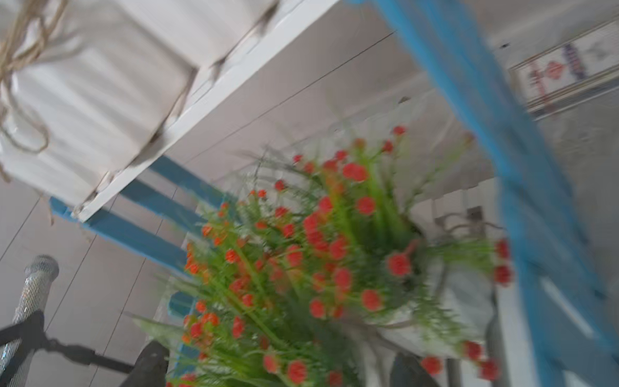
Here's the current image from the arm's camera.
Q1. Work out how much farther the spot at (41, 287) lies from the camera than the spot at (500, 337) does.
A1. 10.8 inches

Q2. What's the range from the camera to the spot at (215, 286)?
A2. 9.8 inches

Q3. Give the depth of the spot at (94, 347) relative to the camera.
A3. 28.4 inches

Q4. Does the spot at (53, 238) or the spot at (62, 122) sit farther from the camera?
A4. The spot at (53, 238)

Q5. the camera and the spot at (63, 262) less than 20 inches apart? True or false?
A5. False

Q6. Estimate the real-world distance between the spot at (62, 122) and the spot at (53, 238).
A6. 27.1 inches

